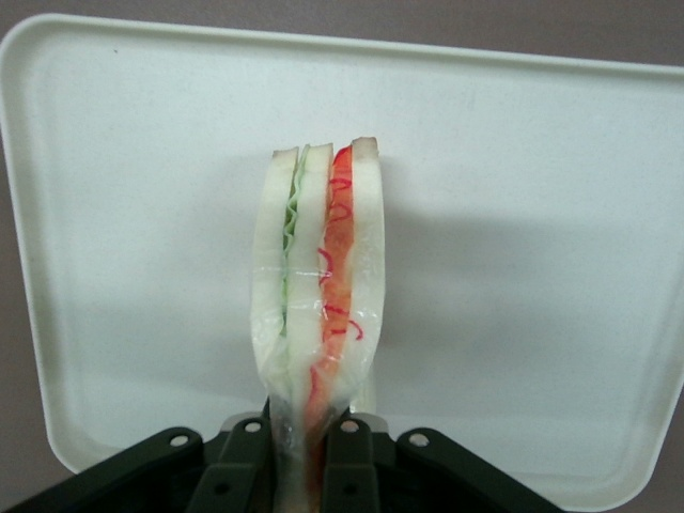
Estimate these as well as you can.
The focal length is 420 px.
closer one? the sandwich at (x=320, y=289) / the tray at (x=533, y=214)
the sandwich
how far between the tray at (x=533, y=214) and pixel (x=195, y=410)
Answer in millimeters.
231 mm
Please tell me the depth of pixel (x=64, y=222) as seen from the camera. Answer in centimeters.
22.6 cm
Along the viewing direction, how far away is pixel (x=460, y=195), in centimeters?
22.0 cm
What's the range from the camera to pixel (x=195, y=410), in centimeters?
25.8 cm
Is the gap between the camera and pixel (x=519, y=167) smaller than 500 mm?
yes
